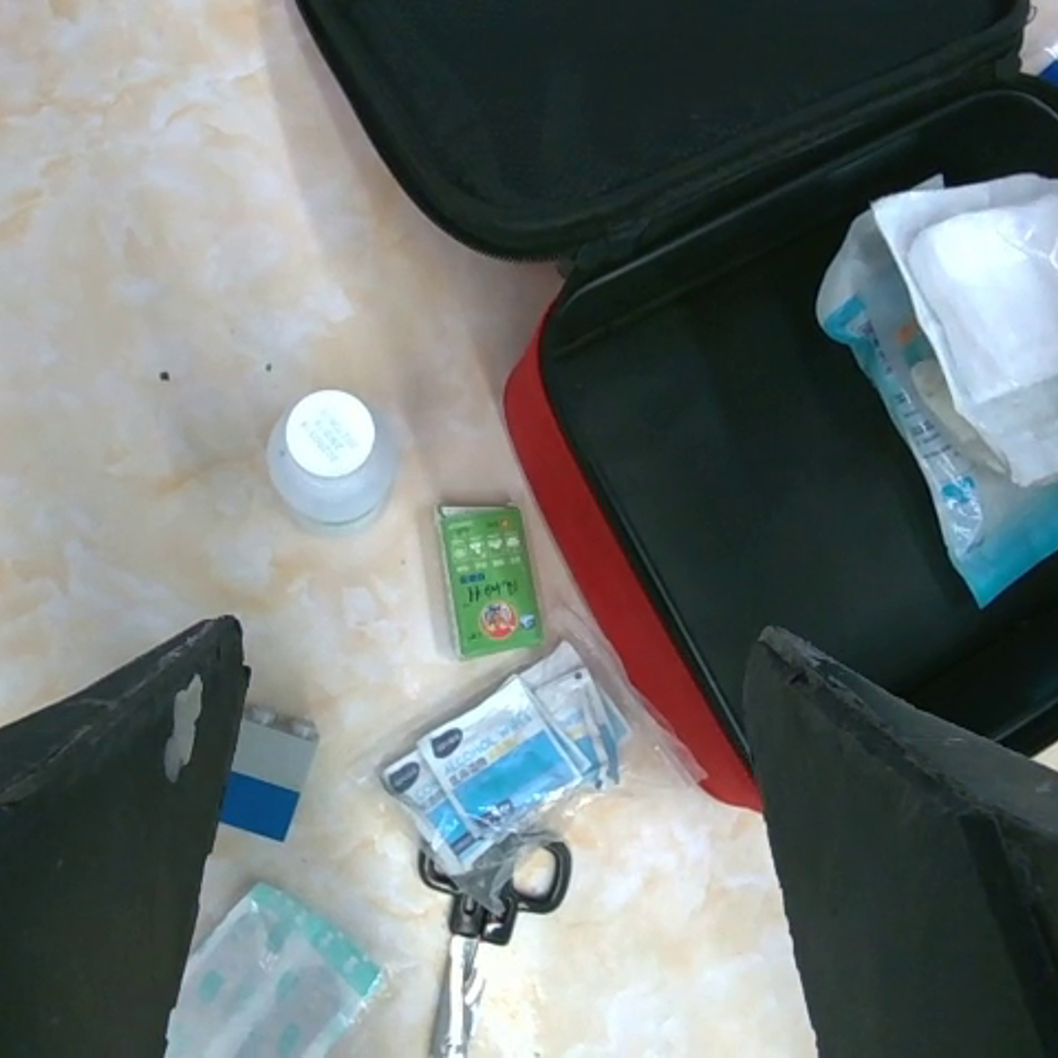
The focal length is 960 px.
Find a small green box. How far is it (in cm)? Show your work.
Pixel: (479, 530)
Opposite edges: (476, 508), (501, 651)
Size in pixels = √((501 - 476)² + (651 - 508)²) = 145 px
Physical size ≈ 5.9 cm
Depth = focal length · physical size / size in pixels = 960 · 5.9 / 145 = 39.1 cm
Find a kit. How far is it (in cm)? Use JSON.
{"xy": [660, 144], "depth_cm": 34.4}
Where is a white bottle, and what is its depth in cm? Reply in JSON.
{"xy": [329, 446], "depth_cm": 30.5}
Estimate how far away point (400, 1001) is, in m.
0.38
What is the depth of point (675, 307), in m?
0.42
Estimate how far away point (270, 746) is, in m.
0.36
